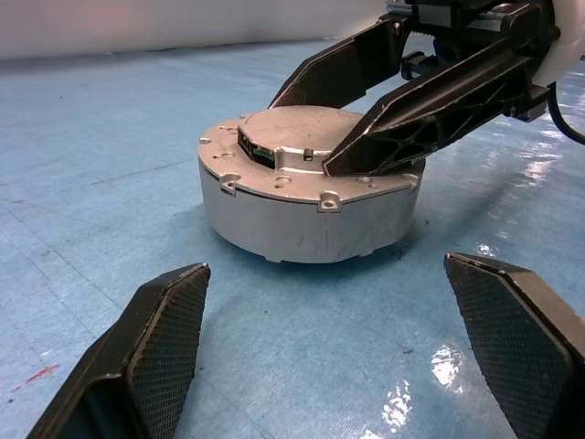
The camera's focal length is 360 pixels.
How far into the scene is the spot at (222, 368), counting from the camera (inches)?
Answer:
Around 3.9 in.
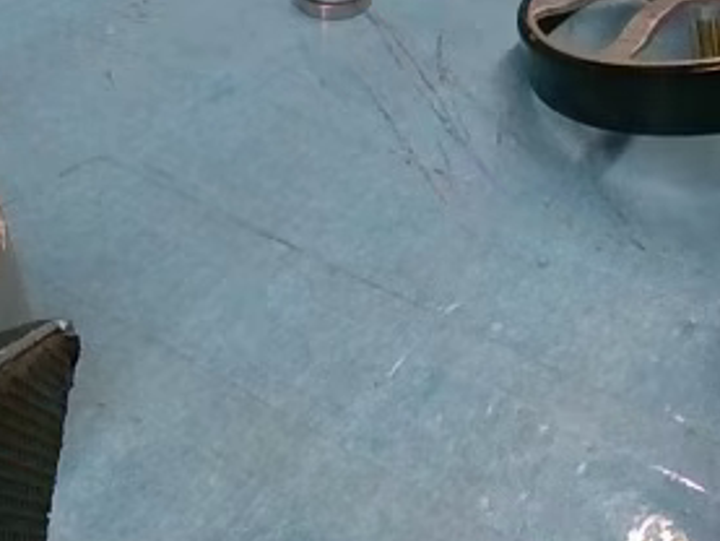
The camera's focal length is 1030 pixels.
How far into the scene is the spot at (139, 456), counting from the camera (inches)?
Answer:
Around 7.1 in.
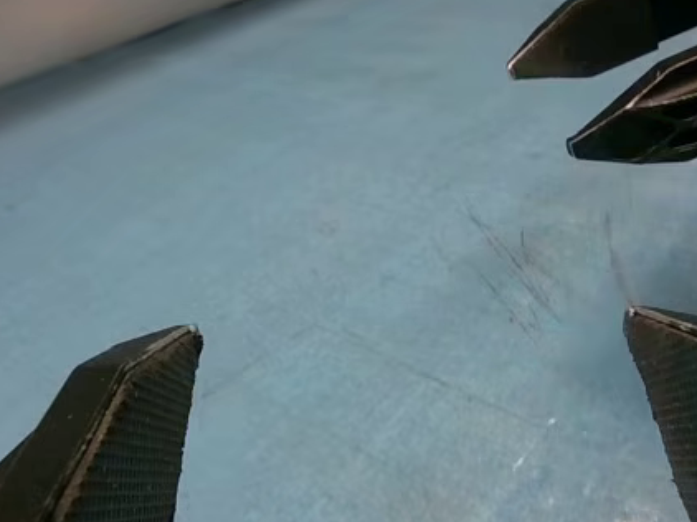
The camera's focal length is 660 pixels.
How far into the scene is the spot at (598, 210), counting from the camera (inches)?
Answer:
Around 10.3 in.
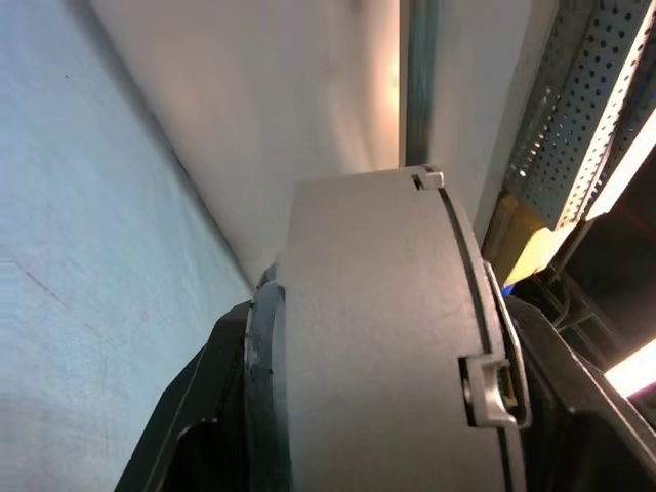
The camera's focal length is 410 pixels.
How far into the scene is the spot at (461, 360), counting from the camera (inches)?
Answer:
Around 2.6 in.
